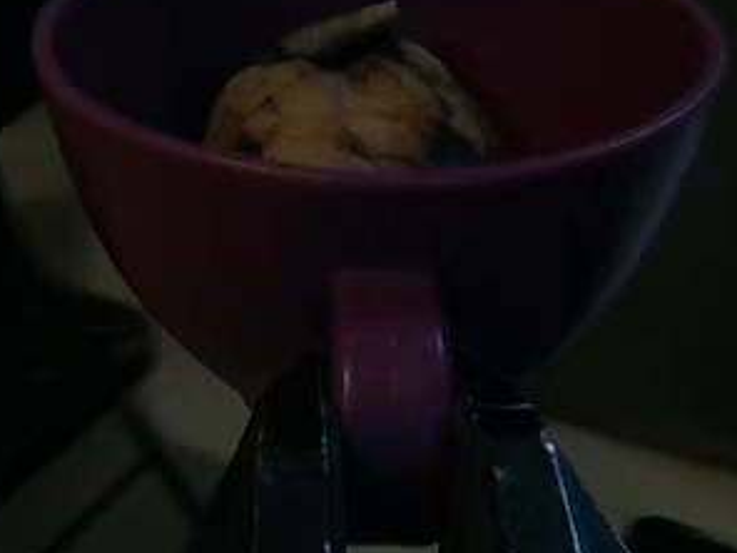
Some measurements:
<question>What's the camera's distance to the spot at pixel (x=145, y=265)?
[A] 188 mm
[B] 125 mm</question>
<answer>[B] 125 mm</answer>
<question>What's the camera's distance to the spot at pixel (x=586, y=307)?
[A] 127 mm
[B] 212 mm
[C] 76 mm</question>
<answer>[A] 127 mm</answer>
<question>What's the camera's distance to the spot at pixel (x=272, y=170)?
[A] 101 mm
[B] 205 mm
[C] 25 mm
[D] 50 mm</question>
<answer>[A] 101 mm</answer>
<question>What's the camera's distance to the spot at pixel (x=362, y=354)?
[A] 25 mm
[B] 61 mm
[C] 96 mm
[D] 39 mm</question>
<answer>[C] 96 mm</answer>
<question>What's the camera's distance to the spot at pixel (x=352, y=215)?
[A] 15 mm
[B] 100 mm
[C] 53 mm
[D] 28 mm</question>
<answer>[B] 100 mm</answer>
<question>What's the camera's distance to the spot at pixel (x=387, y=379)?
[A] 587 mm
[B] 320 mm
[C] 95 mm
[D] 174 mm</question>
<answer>[C] 95 mm</answer>
